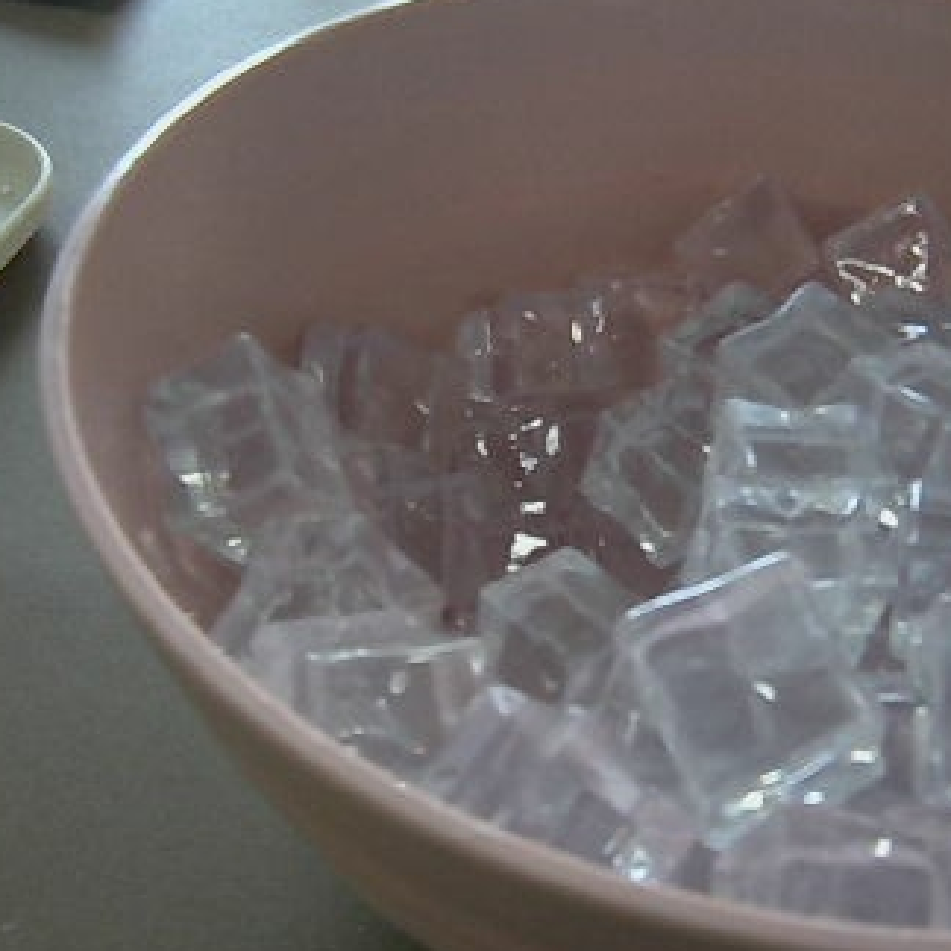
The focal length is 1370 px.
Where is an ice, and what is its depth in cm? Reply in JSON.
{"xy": [547, 617], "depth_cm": 17.6}
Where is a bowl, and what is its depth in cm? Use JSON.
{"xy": [456, 148], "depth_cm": 24.5}
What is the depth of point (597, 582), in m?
0.18
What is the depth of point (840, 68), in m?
0.26
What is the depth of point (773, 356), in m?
0.22
